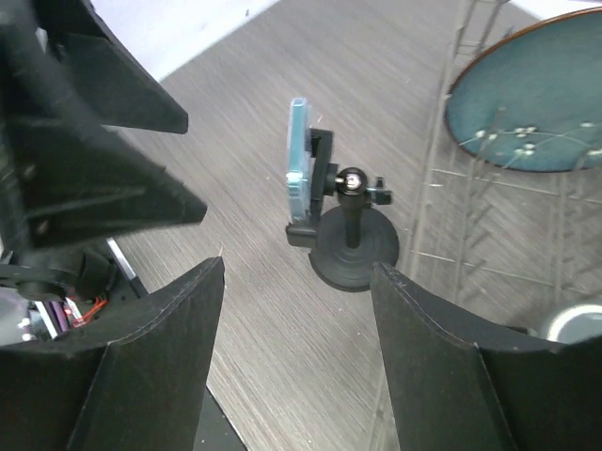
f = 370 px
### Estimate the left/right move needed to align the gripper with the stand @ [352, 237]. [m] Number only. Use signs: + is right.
0.058

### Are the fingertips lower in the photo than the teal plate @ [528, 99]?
yes

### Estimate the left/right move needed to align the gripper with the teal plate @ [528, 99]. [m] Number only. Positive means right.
0.225

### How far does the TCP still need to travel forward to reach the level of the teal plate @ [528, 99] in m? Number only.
0.246

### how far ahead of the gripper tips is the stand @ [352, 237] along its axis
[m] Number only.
0.176

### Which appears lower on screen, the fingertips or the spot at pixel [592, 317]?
the spot at pixel [592, 317]

